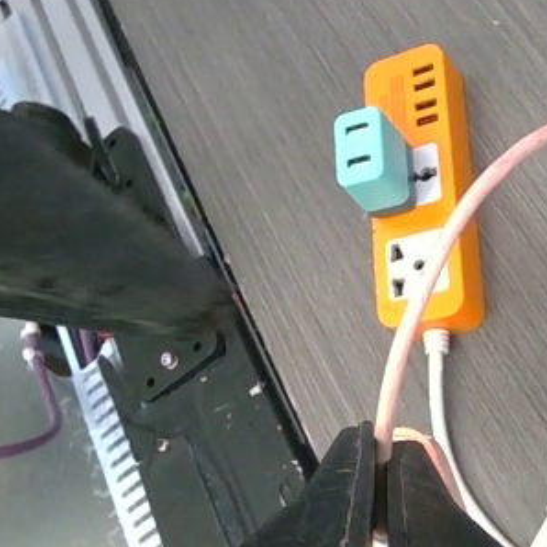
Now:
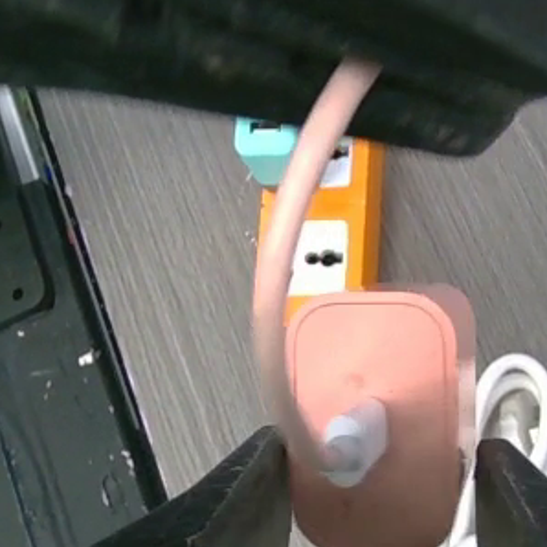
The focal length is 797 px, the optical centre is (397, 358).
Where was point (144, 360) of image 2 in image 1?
[300, 383]
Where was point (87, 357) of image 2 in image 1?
[256, 388]
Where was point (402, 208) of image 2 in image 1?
[495, 213]
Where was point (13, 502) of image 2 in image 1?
[212, 515]
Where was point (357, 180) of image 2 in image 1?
[446, 194]
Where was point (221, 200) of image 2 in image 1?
[345, 240]
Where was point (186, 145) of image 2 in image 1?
[311, 201]
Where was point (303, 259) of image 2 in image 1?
[411, 268]
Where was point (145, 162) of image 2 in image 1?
[282, 223]
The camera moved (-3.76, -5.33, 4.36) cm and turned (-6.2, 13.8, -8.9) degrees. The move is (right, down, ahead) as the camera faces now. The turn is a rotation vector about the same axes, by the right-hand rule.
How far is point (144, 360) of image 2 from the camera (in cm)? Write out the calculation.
In image 1: (300, 383)
Lens distortion: small
With the camera's turn undone = (300, 383) rotated by (6.2, -13.8, 8.9) degrees = (99, 263)
Shift in y = 263 − 360 = -97 px
Pixels from centre = 263 − 358 = -95 px
Depth = (focal length × move down − pixels from centre × move ahead) / shift = (797 × (-5.33) − (-95) × 4.36) / (-97) = (-4248.01 − (-414.2)) / (-97) = -3833.81 / (-97) = 39.5 cm
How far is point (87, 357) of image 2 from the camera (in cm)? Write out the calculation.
In image 1: (256, 388)
Lens distortion: small
With the camera's turn undone = (256, 388) rotated by (6.2, -13.8, 8.9) degrees = (48, 261)
Shift in y = 261 − 357 = -96 px
Pixels from centre = 261 − 358 = -97 px
Depth = (focal length × move down − pixels from centre × move ahead) / shift = (797 × (-5.33) − (-97) × 4.36) / (-96) = (-4248.01 − (-422.92)) / (-96) = -3825.09 / (-96) = 39.8 cm
